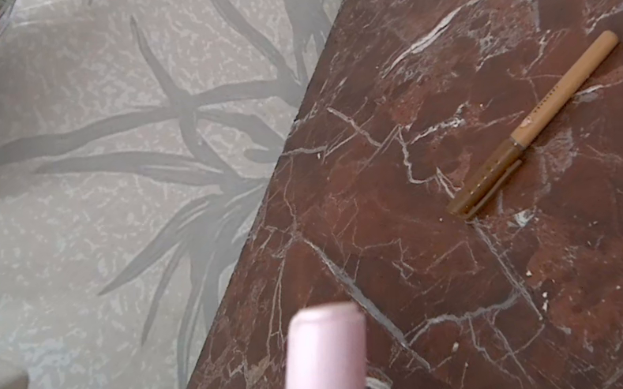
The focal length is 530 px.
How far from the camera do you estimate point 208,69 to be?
0.675m

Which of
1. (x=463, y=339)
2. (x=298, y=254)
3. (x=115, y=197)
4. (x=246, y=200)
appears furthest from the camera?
(x=246, y=200)

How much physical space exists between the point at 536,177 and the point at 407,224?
10.7 cm

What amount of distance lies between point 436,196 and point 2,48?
479 millimetres

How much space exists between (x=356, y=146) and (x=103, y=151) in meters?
0.299

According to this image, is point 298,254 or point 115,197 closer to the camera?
point 298,254

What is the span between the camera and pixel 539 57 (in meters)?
0.354

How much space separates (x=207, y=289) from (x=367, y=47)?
33.4 centimetres

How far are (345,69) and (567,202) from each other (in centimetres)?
36.0

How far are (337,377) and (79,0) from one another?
627 mm

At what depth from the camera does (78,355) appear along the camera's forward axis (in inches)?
23.56

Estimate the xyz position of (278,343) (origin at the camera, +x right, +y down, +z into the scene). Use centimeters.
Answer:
(-2.8, 11.7, 47.5)

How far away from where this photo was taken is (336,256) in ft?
1.499

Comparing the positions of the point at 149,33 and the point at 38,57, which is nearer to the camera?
the point at 38,57

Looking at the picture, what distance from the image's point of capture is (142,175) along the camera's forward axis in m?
0.633

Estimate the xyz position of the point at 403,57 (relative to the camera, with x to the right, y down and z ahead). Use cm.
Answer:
(8.9, -12.7, 50.8)

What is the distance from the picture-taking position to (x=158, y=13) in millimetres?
644

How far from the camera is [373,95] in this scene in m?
0.523

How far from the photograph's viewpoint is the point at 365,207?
45.4 cm

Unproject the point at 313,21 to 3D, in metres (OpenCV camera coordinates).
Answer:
(0.002, -0.238, 0.754)

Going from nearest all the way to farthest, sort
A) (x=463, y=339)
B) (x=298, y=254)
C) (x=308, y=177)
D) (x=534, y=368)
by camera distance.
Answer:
(x=534, y=368) < (x=463, y=339) < (x=298, y=254) < (x=308, y=177)

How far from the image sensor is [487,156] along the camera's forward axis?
0.357 metres

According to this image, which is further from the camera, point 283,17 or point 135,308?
point 283,17
